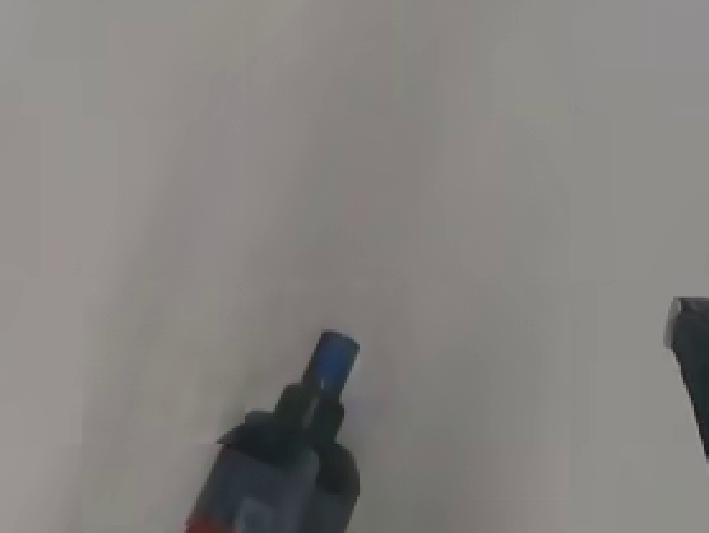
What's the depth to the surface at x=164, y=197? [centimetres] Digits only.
27.7
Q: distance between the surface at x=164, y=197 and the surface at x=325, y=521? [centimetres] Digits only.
10.6
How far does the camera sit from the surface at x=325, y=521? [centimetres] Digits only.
21.8
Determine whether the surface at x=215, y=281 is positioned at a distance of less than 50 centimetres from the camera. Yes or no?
Yes.
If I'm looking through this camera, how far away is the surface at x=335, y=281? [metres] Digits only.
0.265
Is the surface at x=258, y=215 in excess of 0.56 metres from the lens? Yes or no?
No.
